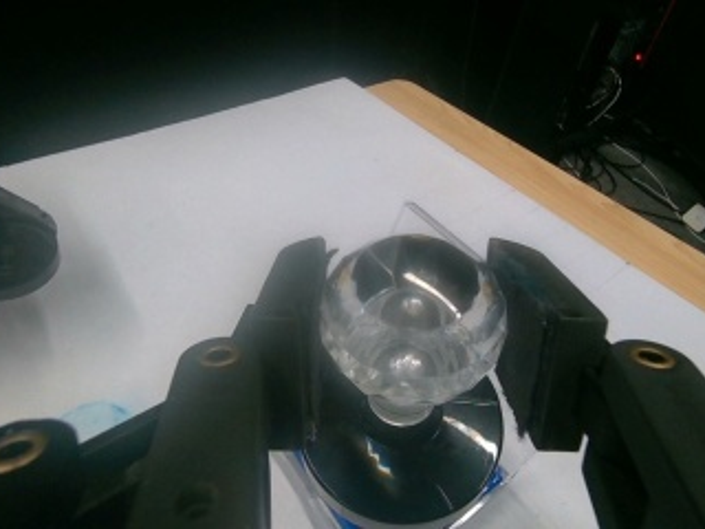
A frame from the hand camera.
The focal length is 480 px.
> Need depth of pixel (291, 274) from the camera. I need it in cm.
About 9.0 cm.
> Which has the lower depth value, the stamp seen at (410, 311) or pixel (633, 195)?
Looks like the stamp seen at (410, 311).
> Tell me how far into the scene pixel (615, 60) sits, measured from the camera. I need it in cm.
It's about 164.8 cm away.
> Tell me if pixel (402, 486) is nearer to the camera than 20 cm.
Yes
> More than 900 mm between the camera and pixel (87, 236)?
No
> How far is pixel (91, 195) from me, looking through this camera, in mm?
Roughly 413 mm.
